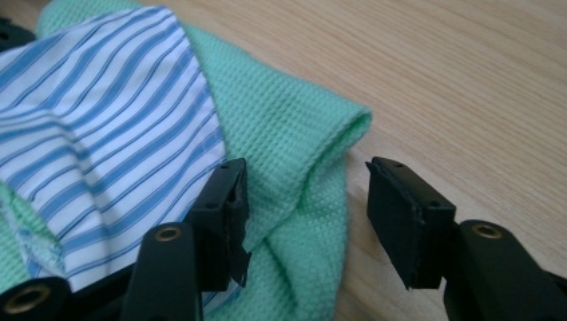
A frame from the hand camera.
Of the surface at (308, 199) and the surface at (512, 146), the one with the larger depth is the surface at (512, 146).
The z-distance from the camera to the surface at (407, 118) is 4.9 inches.
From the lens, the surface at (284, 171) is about 3.4 inches away.
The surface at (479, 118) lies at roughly 4.9 inches from the camera.
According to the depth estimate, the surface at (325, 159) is 3.5 inches from the camera.
